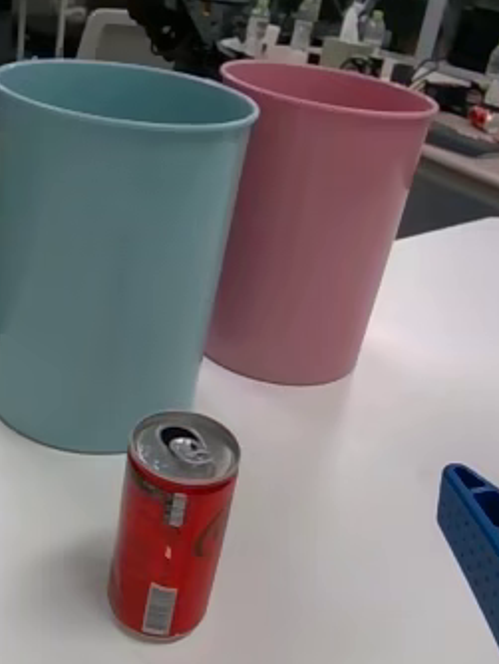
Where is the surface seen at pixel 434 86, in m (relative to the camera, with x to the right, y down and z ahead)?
(0.537, -0.722, 2.313)

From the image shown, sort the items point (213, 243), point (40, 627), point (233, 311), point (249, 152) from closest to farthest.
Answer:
1. point (40, 627)
2. point (213, 243)
3. point (249, 152)
4. point (233, 311)

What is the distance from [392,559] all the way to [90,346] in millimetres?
216

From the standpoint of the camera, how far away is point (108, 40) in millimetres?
1883

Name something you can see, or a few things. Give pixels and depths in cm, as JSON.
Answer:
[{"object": "can", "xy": [173, 527], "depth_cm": 35.5}, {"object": "blue bin", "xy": [108, 253], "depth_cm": 43.4}]

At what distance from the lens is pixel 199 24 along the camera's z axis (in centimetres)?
81.7

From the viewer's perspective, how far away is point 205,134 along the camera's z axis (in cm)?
41.7

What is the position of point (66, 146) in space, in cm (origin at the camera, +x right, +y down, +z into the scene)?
(-9.7, -9.9, 40.2)

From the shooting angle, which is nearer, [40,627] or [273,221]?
[40,627]

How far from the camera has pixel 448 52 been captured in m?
7.49

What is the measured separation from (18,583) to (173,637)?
85 mm

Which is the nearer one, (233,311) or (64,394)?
(64,394)

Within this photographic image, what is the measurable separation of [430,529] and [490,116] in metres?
1.89

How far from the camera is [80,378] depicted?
1.559ft

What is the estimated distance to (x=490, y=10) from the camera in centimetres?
713.2

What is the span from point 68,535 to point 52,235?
6.69 inches

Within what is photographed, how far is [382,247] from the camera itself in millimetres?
602

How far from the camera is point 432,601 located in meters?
0.45
